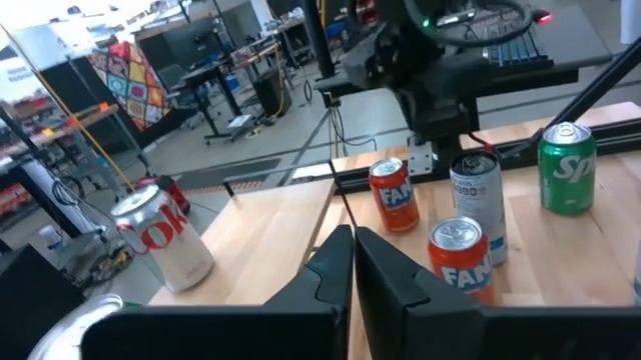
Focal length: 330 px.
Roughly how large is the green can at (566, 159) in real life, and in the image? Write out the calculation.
Actual span ≈ 13.1 cm
Endpoints: (566, 122), (566, 214)
Apparent span = 214 - 122 = 92 px
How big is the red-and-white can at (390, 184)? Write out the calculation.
Actual span ≈ 12.5 cm
Endpoints: (383, 159), (403, 230)
Apparent span = sqrt((403 - 383)^2 + (230 - 159)^2) = 74 px
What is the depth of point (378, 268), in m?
0.074
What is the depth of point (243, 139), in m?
4.118
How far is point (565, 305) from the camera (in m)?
0.367
